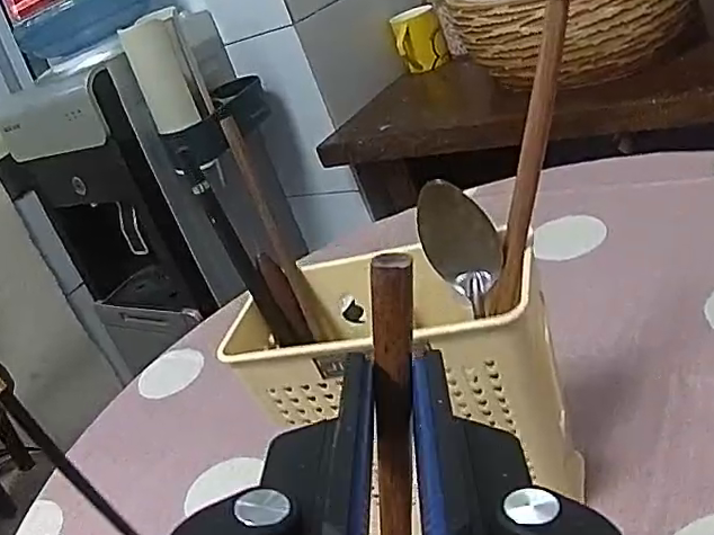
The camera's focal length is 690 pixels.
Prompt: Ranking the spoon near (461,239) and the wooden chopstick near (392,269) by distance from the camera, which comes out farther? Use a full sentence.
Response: As for the spoon near (461,239) and the wooden chopstick near (392,269), the farther away is the spoon.

